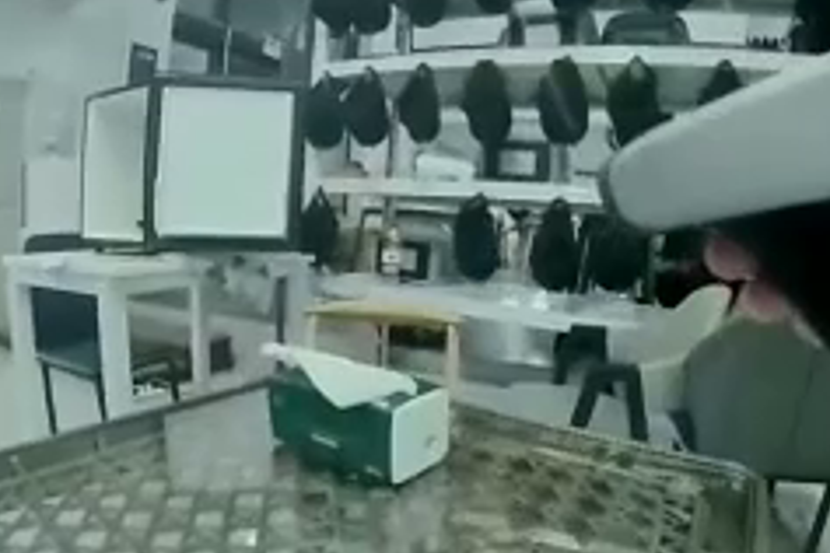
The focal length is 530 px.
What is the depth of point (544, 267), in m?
1.549
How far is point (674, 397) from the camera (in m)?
1.102
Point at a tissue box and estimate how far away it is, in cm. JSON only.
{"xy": [358, 414], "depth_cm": 44.6}
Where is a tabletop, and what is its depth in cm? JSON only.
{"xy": [50, 533], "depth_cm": 32.3}
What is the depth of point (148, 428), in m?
0.516
